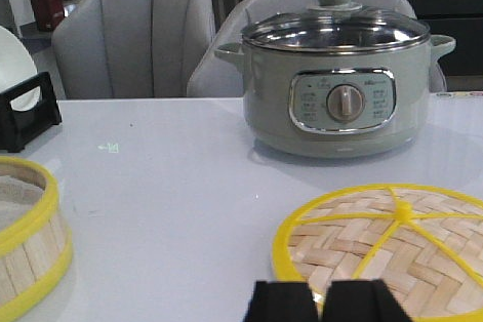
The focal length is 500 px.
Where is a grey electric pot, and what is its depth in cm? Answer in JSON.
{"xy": [338, 82], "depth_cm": 55.1}
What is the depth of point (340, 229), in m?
0.423
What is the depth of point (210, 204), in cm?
53.6
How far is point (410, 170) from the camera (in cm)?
60.2
